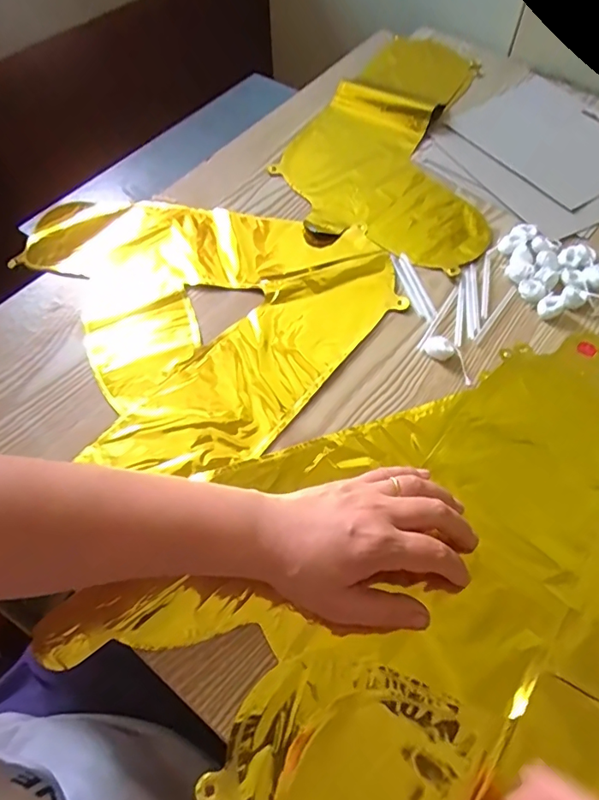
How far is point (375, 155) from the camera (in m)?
0.583
